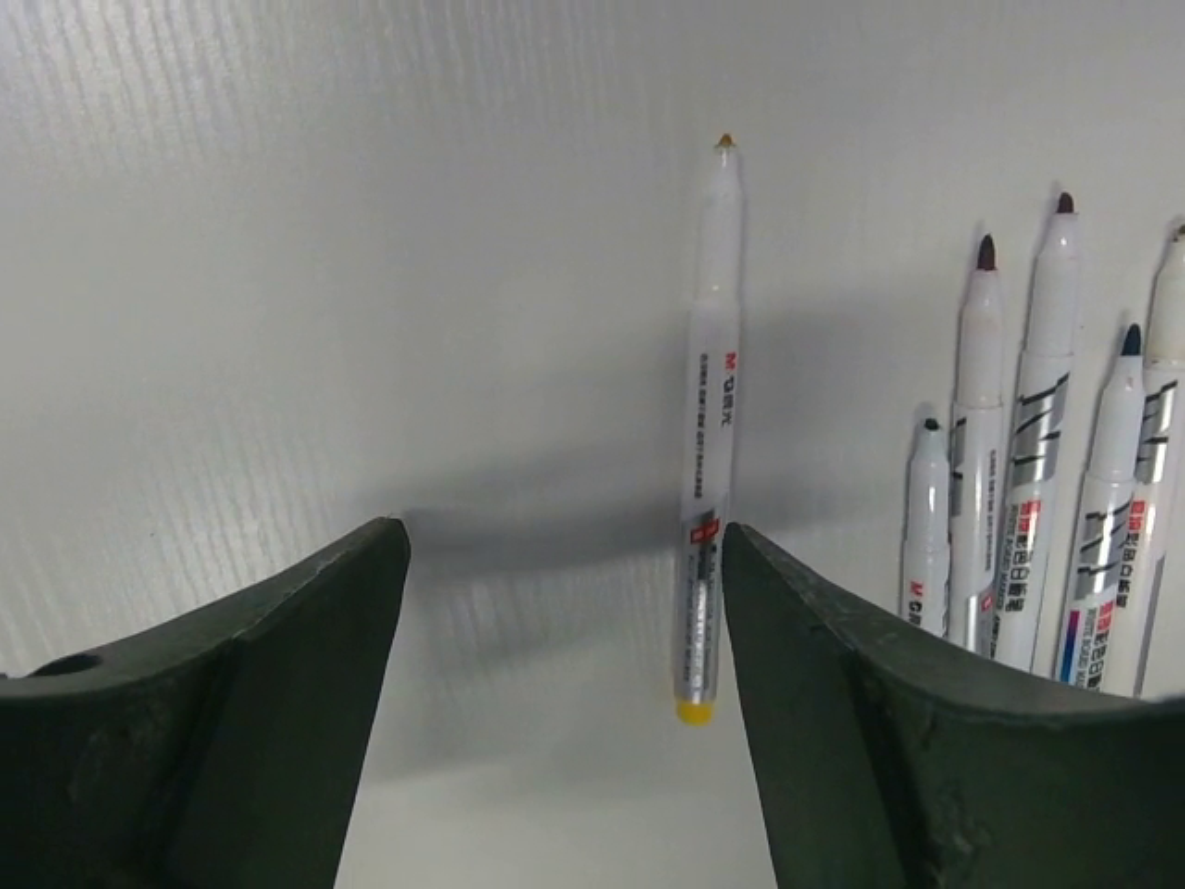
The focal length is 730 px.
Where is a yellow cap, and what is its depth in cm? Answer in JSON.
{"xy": [697, 713], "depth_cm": 17.2}
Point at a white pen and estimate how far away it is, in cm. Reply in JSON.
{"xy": [713, 341], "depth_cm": 14.9}
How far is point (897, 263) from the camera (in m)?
0.15
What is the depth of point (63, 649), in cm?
15.1
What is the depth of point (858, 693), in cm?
7.2
